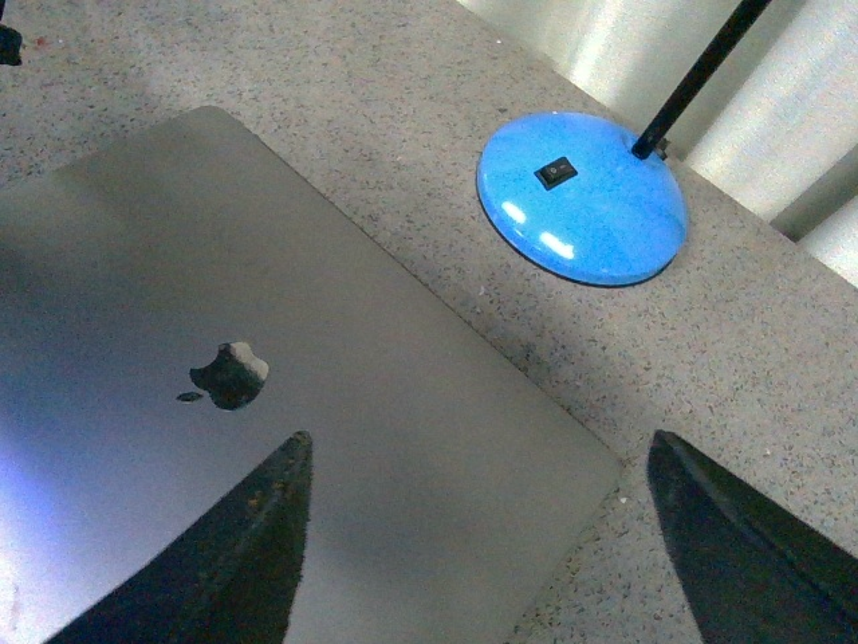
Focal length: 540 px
Looking at the image, is the lid near (x=203, y=374) situated on the gripper's left or right? -> Left, judging by the image.
What is the projected distance from the fingertips to the lid near (x=203, y=374) along the approach direction? (Unit: metres) Round it. -> Approximately 0.11 m.
